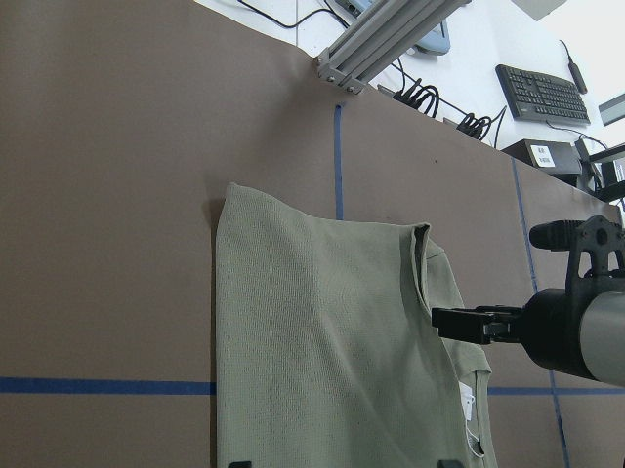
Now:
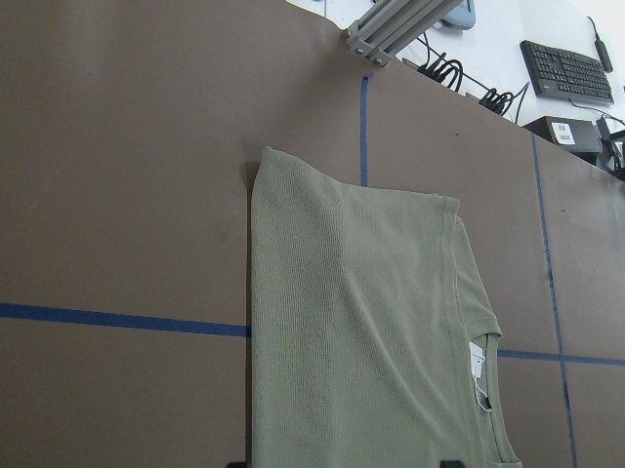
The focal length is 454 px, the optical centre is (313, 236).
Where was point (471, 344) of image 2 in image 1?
[460, 384]
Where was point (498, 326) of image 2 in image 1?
[487, 362]
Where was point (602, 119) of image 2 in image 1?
[579, 140]
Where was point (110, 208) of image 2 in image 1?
[53, 257]
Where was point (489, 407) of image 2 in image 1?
[482, 452]
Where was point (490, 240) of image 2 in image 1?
[474, 270]
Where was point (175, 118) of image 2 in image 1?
[129, 155]
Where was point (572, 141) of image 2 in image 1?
[552, 164]
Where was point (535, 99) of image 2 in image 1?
[513, 123]
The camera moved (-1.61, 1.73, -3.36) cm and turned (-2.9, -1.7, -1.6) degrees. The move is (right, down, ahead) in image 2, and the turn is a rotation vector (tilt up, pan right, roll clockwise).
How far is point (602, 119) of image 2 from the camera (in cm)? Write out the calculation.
Match in image 1: (579, 140)
Lens distortion: small
With the camera's turn undone = (579, 140) rotated by (2.9, 1.7, 1.6) degrees = (604, 122)
Disparity in y = 122 - 119 = 3 px, too small to triangulate
Estimated depth ≈ 120.9 cm
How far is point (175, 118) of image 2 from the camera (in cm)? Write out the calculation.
Match in image 1: (129, 155)
Lens distortion: small
With the camera's turn undone = (129, 155) rotated by (2.9, 1.7, 1.6) degrees = (145, 127)
Disparity in x = 145 - 175 = -30 px
Pixels from centre = 145 - 313 = -168 px
Depth = (focal length × move right - pixels from centre × move ahead) / disparity = (454 × (-1.61) - (-168) × (-3.36)) / (-30) = (-730.94 - 564.48) / (-30) = -1295.42 / (-30) = 43.2 cm
